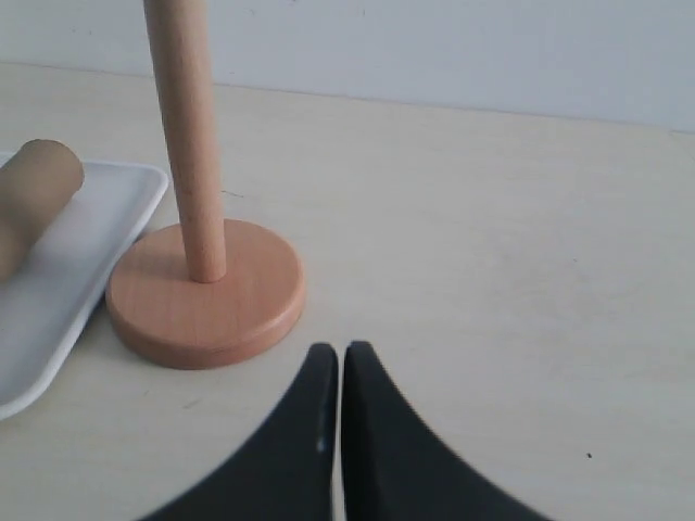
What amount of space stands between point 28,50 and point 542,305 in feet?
2.136

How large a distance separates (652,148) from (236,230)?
47.1 cm

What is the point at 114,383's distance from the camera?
1.017 ft

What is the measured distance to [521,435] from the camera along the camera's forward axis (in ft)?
0.982

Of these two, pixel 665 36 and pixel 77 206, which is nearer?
pixel 77 206

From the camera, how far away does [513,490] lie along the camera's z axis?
274 millimetres

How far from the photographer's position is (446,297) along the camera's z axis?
0.383 meters

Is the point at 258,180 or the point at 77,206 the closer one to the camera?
the point at 77,206

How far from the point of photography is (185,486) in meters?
0.265

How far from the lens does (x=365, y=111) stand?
2.056 ft

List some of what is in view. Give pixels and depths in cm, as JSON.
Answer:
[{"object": "tray", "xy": [104, 217], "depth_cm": 42.7}, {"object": "holder", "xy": [203, 292], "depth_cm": 34.3}]

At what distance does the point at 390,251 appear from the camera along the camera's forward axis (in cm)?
42.1

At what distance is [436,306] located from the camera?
375 mm

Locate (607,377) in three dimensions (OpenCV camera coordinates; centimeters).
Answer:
(16.3, 8.6, 33.6)

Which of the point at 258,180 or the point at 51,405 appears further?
the point at 258,180

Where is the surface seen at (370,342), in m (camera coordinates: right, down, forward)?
(0.016, 0.067, 0.346)

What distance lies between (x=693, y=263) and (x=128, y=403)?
1.403 ft

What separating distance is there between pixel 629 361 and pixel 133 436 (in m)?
0.301
